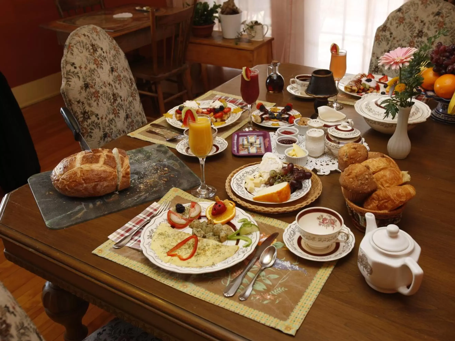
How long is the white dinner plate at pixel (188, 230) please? 0.26 meters.
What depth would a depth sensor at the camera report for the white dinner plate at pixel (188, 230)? 1.50 meters.
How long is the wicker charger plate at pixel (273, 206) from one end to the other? 0.23 meters.
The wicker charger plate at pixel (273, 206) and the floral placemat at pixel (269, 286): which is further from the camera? The wicker charger plate.
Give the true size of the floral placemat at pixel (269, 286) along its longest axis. 0.49 meters.
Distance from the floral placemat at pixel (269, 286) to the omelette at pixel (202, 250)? 0.18 meters.
